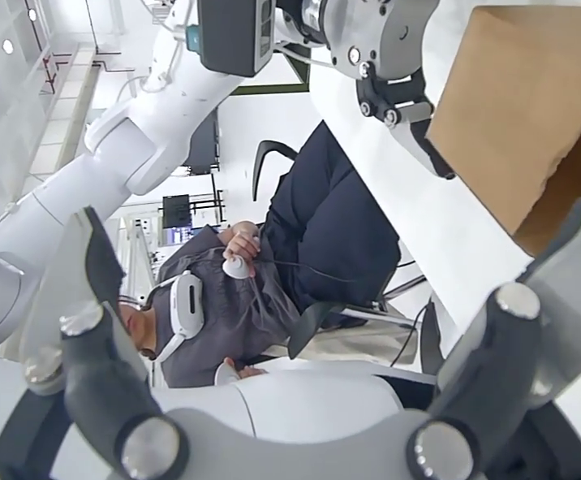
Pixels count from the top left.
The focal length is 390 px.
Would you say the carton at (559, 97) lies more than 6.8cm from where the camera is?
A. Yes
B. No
A. Yes
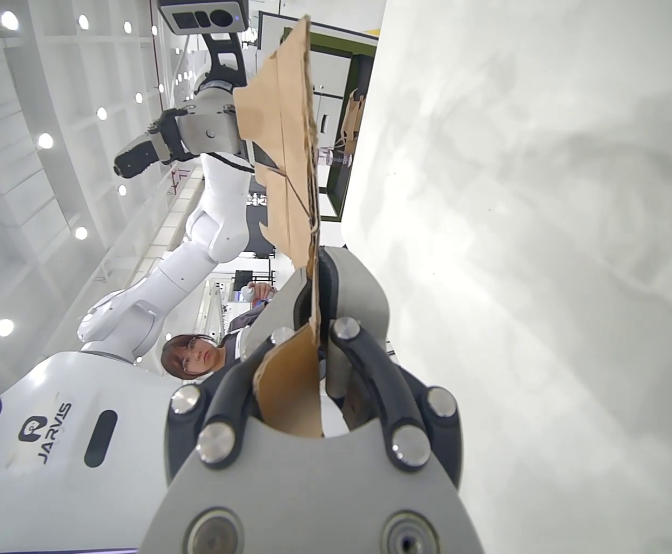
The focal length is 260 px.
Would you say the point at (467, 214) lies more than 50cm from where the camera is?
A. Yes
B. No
B. No
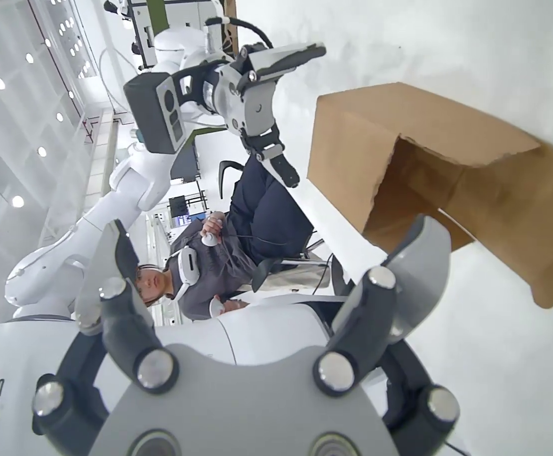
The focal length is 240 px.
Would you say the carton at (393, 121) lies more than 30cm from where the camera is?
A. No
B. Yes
A. No
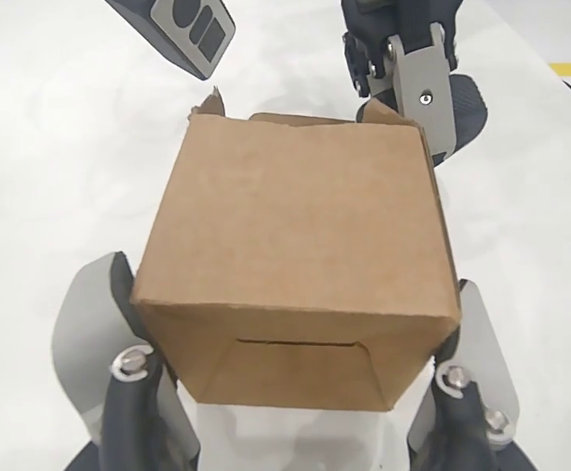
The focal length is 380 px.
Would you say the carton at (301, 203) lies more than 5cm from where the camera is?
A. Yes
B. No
A. Yes
